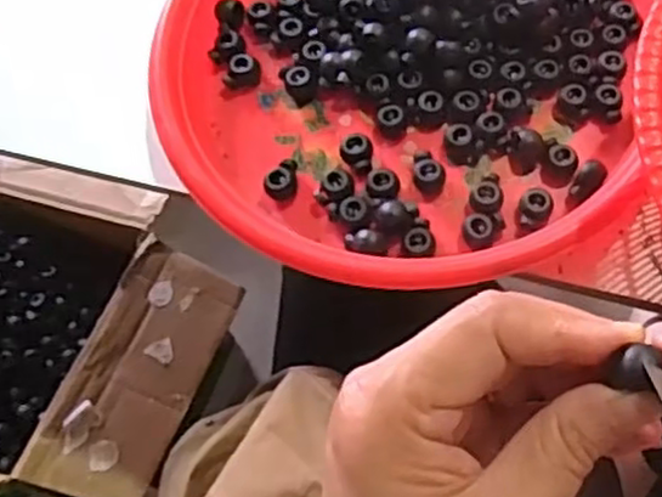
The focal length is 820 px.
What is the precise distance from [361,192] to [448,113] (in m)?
0.058

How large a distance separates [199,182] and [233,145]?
4.3cm

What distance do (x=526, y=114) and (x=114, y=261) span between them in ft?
1.412

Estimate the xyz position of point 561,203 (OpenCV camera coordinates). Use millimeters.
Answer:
(105, -20, 361)

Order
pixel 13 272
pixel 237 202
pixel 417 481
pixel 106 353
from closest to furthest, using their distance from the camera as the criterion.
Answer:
pixel 417 481, pixel 237 202, pixel 106 353, pixel 13 272

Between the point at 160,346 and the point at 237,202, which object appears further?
the point at 160,346

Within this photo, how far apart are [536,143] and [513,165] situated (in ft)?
0.051

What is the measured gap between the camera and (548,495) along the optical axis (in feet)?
0.668

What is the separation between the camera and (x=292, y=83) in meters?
0.404

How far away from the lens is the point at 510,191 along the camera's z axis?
0.372m

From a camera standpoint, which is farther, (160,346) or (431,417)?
(160,346)

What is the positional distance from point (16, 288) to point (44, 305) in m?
0.025

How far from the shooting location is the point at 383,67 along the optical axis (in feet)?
1.288

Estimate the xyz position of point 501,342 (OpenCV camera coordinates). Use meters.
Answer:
(0.043, 0.023, 0.202)

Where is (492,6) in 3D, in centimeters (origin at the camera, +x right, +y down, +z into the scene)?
(7.9, -11.9, 39.1)

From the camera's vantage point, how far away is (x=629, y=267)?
351mm

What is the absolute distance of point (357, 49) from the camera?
397 millimetres

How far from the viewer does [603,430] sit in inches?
8.09

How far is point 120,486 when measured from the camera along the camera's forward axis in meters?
0.620

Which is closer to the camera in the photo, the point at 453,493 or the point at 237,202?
the point at 453,493

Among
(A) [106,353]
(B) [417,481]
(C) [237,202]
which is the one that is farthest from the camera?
(A) [106,353]

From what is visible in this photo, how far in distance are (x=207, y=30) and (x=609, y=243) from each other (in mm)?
223

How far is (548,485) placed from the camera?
204mm
